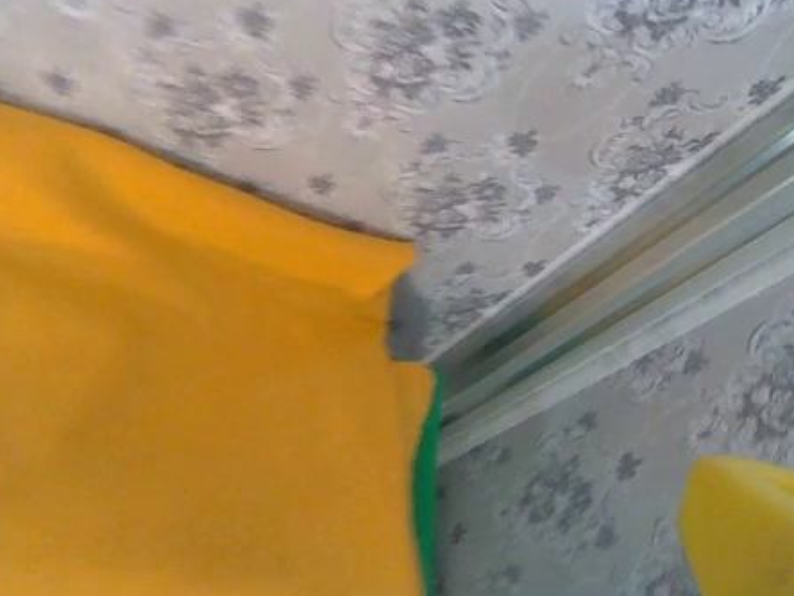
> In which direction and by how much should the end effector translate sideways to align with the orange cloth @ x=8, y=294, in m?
left: 0.122m
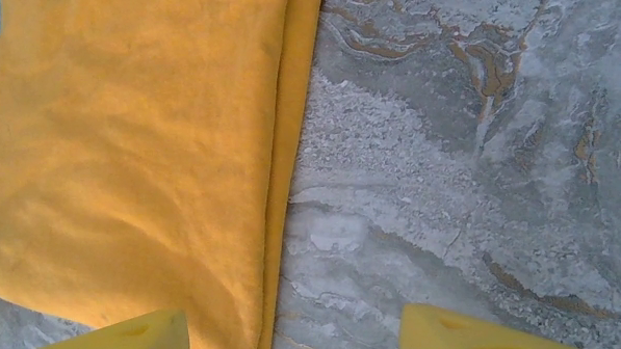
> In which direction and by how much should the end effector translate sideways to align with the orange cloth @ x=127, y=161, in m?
left: 0.084m
